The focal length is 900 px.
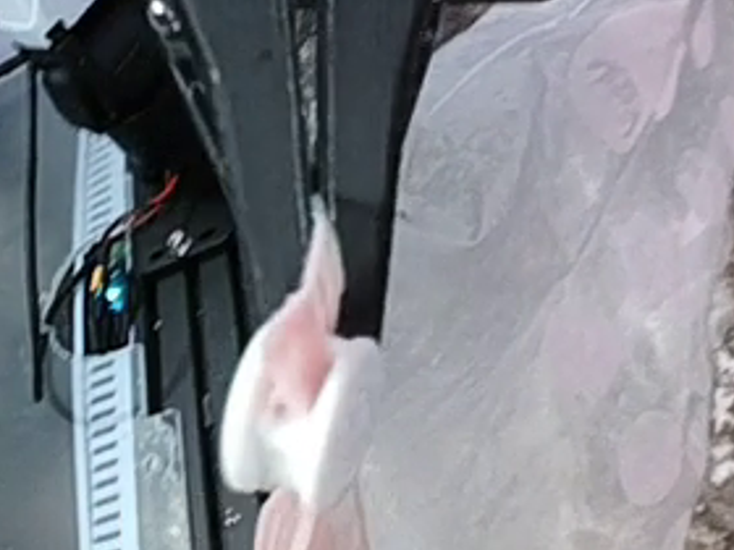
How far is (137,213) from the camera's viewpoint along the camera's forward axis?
56.7cm

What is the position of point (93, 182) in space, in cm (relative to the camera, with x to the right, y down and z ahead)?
(-19.2, -6.4, 60.7)

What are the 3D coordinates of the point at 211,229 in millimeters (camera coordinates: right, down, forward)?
(-94, -27, 534)

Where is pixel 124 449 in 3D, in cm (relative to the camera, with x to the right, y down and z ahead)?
(-13.2, 9.8, 48.0)

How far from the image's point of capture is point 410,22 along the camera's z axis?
0.089 metres

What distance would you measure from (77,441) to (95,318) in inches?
3.29

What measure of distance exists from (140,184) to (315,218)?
0.517 meters

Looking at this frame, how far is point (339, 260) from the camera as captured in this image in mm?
87

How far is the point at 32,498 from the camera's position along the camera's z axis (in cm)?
48.6

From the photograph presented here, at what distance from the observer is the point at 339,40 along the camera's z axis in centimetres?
8.8

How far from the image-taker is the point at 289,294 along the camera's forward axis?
8.8 centimetres

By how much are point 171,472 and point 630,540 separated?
234 millimetres

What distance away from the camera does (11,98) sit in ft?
2.341

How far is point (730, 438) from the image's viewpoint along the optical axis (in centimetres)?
36.7

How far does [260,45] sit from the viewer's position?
3.43 inches
